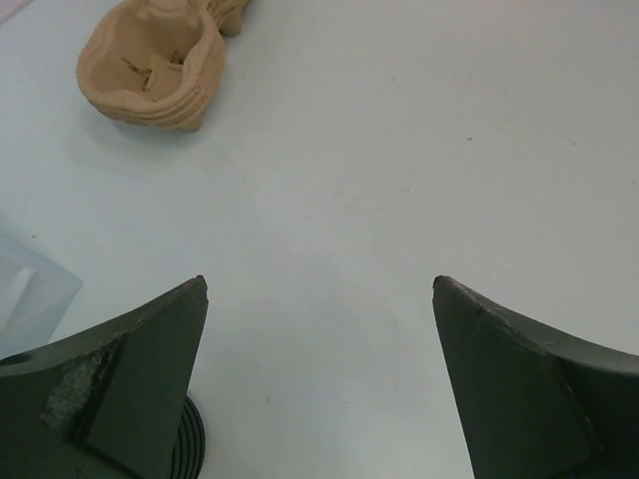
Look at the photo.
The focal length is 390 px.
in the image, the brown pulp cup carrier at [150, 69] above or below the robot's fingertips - above
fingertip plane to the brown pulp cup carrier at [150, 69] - 10.1 in
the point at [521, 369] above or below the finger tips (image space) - below
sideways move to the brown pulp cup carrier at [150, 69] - left by 5.9 in
